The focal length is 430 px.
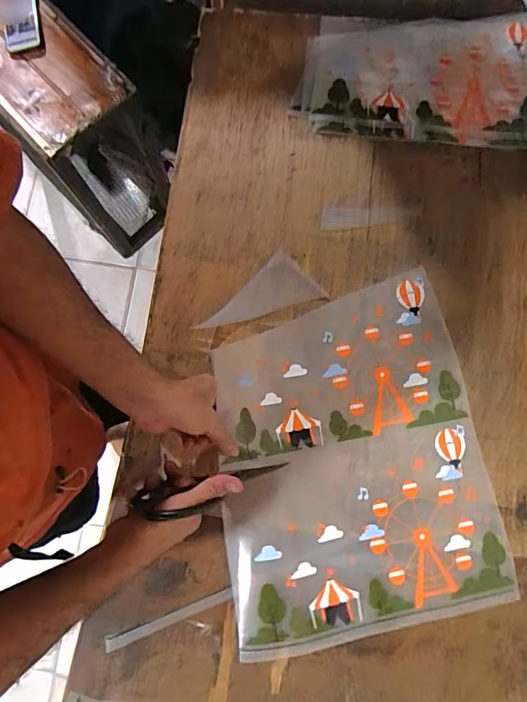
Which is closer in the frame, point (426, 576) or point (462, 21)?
point (426, 576)

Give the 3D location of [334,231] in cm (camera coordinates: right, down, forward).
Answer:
(10.2, -17.5, 62.6)

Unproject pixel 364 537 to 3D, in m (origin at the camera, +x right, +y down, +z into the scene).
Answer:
(0.126, 0.235, 0.553)

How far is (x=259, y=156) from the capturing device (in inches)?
25.52

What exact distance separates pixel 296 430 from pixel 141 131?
794mm

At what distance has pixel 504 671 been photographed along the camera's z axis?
0.526 m

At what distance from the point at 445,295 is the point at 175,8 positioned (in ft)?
3.812

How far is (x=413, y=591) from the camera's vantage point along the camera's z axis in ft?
1.782

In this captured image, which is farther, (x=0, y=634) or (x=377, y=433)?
(x=377, y=433)

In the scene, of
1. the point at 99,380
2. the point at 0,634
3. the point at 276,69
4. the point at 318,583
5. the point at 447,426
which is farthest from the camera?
the point at 276,69

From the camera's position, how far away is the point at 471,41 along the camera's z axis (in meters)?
0.692

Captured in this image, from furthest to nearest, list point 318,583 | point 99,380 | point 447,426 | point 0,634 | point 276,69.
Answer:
point 276,69
point 447,426
point 318,583
point 99,380
point 0,634

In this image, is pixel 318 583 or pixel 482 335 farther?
pixel 482 335

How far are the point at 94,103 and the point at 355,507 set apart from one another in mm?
898

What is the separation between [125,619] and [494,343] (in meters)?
0.594

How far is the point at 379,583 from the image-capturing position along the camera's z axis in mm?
543

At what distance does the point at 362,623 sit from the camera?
52.9cm

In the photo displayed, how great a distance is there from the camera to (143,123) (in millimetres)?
940

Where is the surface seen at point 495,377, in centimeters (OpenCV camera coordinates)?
(31.5, 3.5, 59.9)

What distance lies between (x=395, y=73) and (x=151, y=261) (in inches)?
37.67

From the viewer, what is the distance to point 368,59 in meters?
0.689

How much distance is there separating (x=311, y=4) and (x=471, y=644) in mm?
971

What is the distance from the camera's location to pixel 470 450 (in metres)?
0.581
